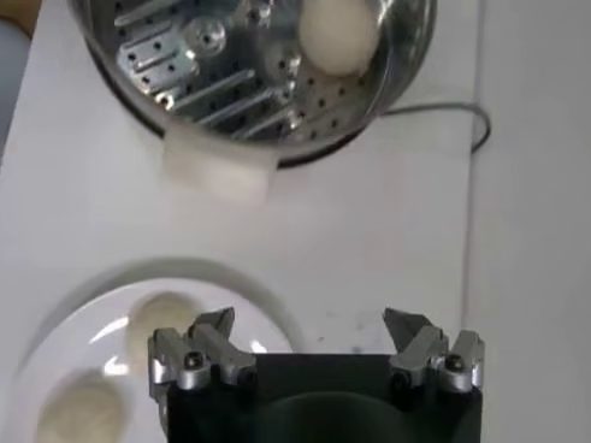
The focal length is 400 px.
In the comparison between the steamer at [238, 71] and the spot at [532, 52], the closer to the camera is the steamer at [238, 71].
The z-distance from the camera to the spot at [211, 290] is 0.448 m.
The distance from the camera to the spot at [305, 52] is 0.373 m.
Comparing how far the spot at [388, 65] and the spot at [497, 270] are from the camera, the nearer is the spot at [388, 65].
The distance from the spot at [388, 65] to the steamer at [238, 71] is 0.137 m.
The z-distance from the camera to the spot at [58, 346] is 0.399 m.
